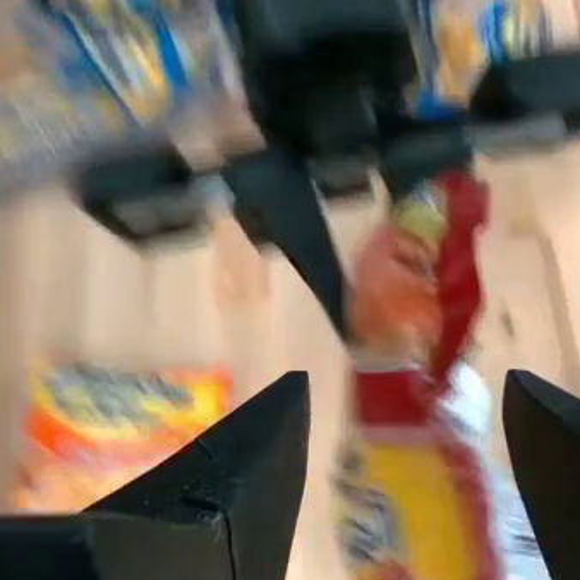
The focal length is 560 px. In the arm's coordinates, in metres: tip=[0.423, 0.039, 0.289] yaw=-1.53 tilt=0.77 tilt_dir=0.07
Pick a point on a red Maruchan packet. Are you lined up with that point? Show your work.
Red Maruchan packet: at (433, 525)
Spot straight below the gripper: (411, 440)
Error right in the picture ≈ 0.005 m
Error up in the picture ≈ -0.021 m
Picture right, in the arm's axes = (cos(yaw), sin(yaw)) = (cos(-1.53), sin(-1.53)) = (0.041, -0.999)
Picture up, in the arm's axes = (-sin(yaw), cos(yaw)) = (0.999, 0.041)
Move = error right × picture right + error up × picture up = 0.005 × (0.041, -0.999) + (-0.021) × (0.999, 0.041) = (-0.021, -0.006) m
Goal = tip + move = (0.423, 0.039) + (-0.021, -0.006) = (0.402, 0.033) m
Distance to move = √((-0.021)² + (-0.006)²) = 0.022 m
Lined up (within 0.02 m)? 0.022 ≥ 0.02, so no
